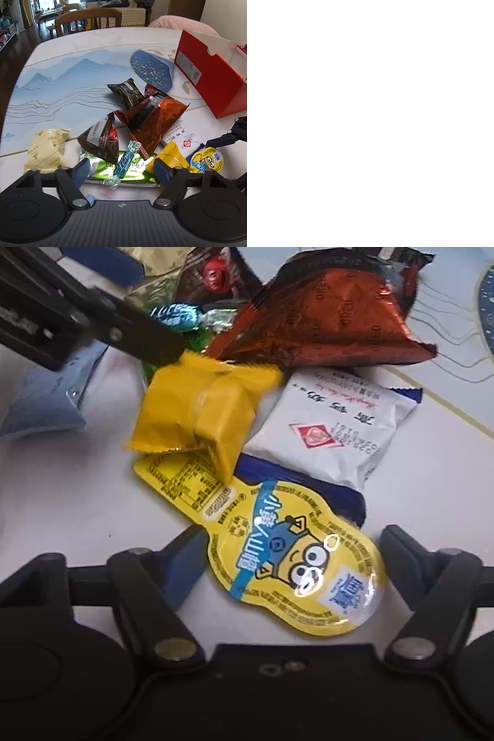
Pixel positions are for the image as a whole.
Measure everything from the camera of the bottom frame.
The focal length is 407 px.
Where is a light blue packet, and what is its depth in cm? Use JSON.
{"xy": [50, 394], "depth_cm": 19.5}
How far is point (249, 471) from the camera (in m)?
0.173
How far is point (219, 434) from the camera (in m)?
0.159
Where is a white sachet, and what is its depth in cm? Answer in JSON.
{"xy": [338, 422], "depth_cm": 17.9}
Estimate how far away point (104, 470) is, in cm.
19.1
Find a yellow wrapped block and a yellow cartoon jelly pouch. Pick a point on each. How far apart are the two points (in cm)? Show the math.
Yellow wrapped block: pixel (202, 411), depth ≈ 16.2 cm
Yellow cartoon jelly pouch: pixel (283, 547), depth ≈ 15.6 cm
Difference in the image plane ≈ 6.3 cm
Depth difference = 16.2 − 15.6 = 0.6 cm
Distance = √(difference in the image plane² + depth difference²) = √(6.3² + 0.6²) = 6.3 cm
